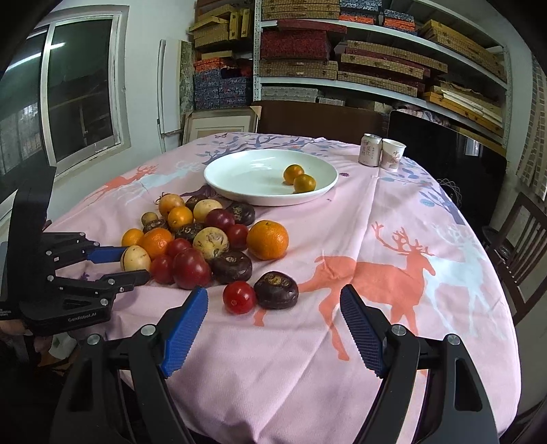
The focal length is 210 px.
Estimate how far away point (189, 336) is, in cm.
7.8
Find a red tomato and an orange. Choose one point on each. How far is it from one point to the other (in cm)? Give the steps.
Red tomato: at (238, 295), depth ≈ 16.9 cm
Orange: at (268, 236), depth ≈ 22.2 cm
Gap across the image ≈ 5.4 cm
Depth gap = 22.2 − 16.9 = 5.3 cm
Total distance = √(gap across the image² + depth gap²) = √(5.4² + 5.3²) = 7.6 cm
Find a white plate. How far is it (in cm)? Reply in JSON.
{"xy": [245, 176], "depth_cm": 42.5}
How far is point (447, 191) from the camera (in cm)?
99.6
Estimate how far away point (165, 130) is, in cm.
136.6
